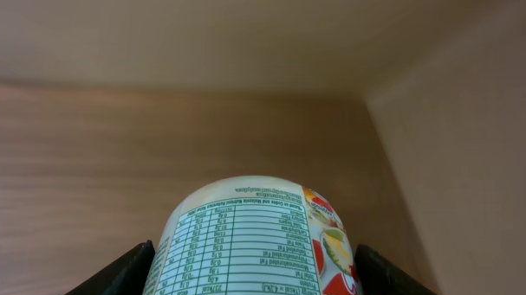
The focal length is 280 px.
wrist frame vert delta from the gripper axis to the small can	up 0.02 meters
